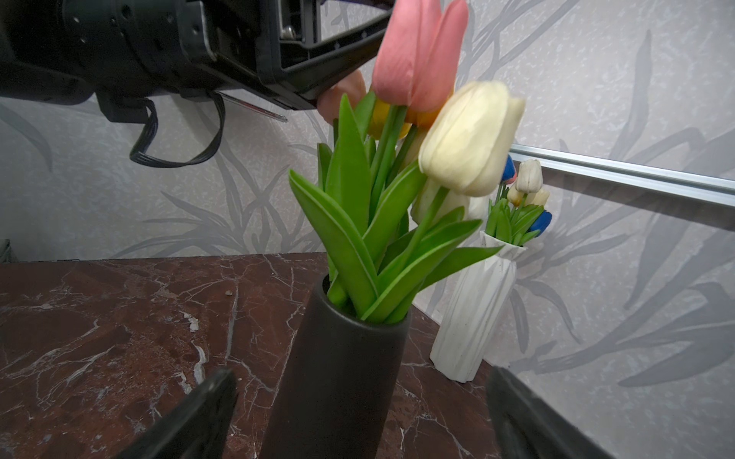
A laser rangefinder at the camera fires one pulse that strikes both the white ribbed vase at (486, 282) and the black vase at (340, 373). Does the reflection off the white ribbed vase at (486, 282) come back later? yes
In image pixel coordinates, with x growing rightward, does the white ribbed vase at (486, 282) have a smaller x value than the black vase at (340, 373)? no
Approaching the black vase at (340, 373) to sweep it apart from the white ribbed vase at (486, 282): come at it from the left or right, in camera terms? right
